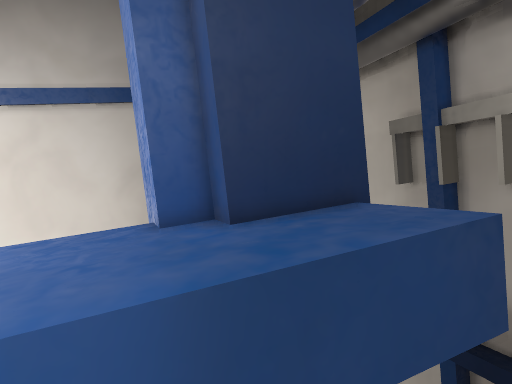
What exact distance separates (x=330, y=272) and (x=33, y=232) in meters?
1.84

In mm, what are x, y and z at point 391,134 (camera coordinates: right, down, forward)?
(687, -291, 1650)

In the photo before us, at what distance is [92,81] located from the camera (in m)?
1.75

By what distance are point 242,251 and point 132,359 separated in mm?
133

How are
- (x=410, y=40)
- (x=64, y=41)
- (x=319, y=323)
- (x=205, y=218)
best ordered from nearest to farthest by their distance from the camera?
(x=319, y=323) < (x=205, y=218) < (x=410, y=40) < (x=64, y=41)

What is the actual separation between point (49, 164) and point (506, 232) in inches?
83.10

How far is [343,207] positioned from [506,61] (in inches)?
45.64

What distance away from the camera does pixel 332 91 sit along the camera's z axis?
0.54 meters

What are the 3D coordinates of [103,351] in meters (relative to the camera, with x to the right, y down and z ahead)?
(-0.093, 0.097, 0.198)

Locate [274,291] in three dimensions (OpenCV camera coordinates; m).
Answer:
(0.014, 0.074, 0.243)

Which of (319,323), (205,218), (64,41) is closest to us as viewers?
(319,323)

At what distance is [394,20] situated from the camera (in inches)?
59.40

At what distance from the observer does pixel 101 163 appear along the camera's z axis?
1.77 meters

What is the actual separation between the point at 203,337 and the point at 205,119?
14.49 inches

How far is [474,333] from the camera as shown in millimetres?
334

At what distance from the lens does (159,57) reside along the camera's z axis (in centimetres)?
50.4

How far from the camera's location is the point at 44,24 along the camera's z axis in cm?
165.8

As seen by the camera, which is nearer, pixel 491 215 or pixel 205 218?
pixel 491 215

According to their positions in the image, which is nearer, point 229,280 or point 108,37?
point 229,280

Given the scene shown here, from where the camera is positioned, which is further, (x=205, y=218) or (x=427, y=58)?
(x=427, y=58)

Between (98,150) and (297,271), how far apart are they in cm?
178.1

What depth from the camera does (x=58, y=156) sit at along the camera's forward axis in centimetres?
169.5

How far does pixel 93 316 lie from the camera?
196 mm
